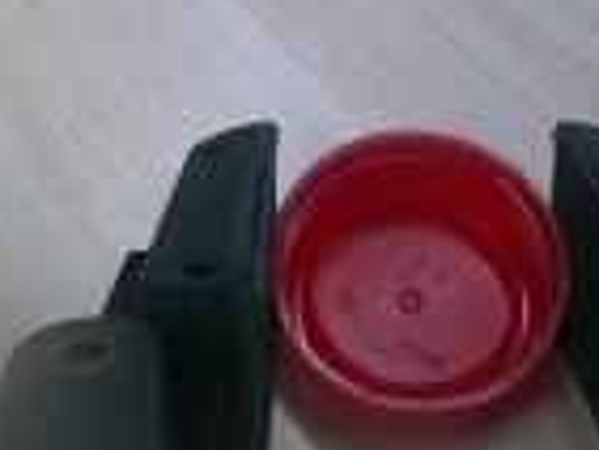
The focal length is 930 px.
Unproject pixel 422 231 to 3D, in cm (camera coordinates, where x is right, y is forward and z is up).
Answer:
(1.3, 9.7, -0.1)

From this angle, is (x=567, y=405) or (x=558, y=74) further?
(x=558, y=74)

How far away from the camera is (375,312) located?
0.306 ft

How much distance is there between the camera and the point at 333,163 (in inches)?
3.68

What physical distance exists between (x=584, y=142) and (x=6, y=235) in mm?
75

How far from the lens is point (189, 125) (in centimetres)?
13.0

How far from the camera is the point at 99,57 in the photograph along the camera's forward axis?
0.137m

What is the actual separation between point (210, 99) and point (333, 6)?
24 millimetres

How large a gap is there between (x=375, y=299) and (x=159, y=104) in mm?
53

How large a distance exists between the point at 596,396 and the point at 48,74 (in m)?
0.089

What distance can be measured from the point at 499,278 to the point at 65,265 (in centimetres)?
5.7

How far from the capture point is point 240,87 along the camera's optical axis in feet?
0.433

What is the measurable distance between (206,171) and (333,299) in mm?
19

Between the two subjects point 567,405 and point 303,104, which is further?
point 303,104

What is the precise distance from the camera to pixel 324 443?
9.9 cm

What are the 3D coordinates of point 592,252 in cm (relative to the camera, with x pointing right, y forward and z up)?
(2.7, 8.4, -0.2)

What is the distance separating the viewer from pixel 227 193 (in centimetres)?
8.4

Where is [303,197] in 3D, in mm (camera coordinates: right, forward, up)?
(1, 94, 3)

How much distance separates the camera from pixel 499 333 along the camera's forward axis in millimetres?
91

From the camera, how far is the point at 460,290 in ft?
0.308
